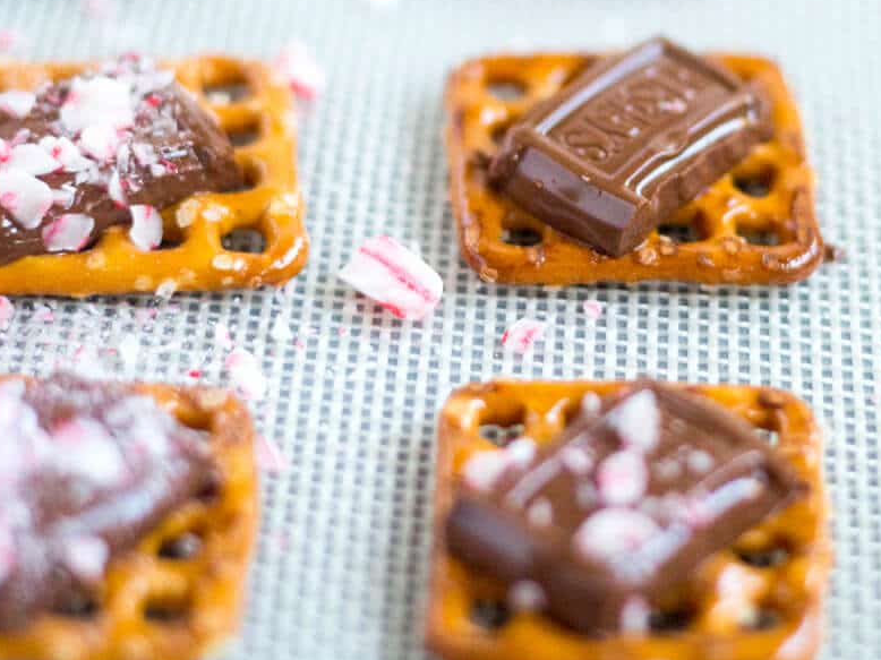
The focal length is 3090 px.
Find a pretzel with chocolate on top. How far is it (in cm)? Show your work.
Position in the image: (602, 605)
Edges: (435, 526), (826, 543)
Size in pixels = √((826 − 435)² + (543 − 526)²) = 391 px
True size ≈ 3.0 cm
Depth = focal length × true size ÷ size in pixels = 3090 × 3.0 ÷ 391 = 23.7 cm
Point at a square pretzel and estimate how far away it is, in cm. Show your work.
Position in the image: (687, 641)
Edges: (435, 534), (822, 588)
Size in pixels = √((822 − 435)² + (588 − 534)²) = 391 px
True size ≈ 3.0 cm
Depth = focal length × true size ÷ size in pixels = 3090 × 3.0 ÷ 391 = 23.7 cm
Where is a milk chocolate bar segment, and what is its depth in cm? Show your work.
Position in the image: (621, 506)
Edges: (461, 559), (775, 453)
Size in pixels = √((775 − 461)² + (559 − 453)²) = 331 px
True size ≈ 2.5 cm
Depth = focal length × true size ÷ size in pixels = 3090 × 2.5 ÷ 331 = 23.3 cm
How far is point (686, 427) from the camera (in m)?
0.242
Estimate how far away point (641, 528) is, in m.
0.233
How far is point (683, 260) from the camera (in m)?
0.262
